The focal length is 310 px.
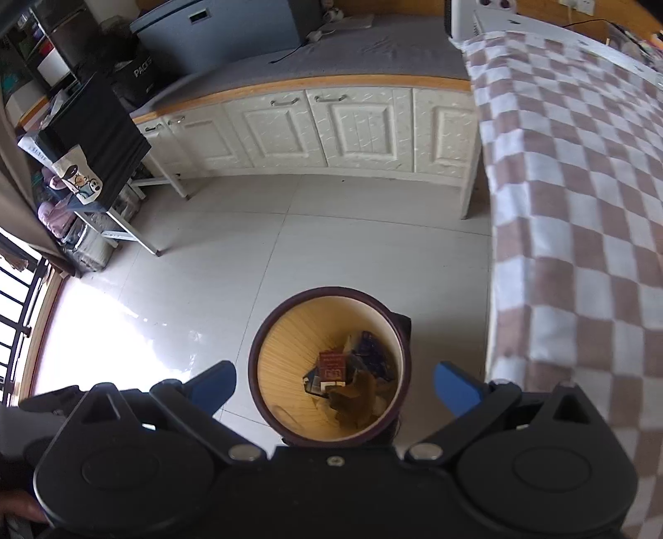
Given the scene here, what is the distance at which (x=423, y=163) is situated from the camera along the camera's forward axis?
3.444 ft

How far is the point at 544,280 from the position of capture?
0.613 ft

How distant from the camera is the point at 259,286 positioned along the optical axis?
43.42 inches

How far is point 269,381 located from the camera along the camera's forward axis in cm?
48.9

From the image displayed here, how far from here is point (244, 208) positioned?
1272 mm

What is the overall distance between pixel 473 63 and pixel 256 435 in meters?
1.09

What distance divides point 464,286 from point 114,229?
1.63 metres

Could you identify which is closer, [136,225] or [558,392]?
[558,392]

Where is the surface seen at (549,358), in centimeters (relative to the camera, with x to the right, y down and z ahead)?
(13.9, 4.6, 16.5)

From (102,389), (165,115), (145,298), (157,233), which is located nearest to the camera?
(102,389)

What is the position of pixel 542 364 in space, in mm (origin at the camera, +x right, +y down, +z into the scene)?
(133, 50, 164)

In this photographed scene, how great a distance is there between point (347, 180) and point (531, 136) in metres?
1.03

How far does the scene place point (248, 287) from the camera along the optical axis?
1.11 metres

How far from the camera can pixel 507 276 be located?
208mm

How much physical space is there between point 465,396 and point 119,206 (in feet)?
6.13

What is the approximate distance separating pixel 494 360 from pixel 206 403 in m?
0.19

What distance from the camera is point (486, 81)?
31.5 centimetres

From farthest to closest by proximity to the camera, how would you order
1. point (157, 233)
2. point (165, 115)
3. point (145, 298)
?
point (157, 233) > point (145, 298) > point (165, 115)

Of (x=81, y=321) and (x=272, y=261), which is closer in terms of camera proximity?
(x=272, y=261)

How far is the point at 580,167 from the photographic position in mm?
219

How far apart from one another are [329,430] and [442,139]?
0.93 m

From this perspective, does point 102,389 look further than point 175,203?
No

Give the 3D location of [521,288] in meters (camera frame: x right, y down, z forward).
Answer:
(0.130, 0.000, 0.193)
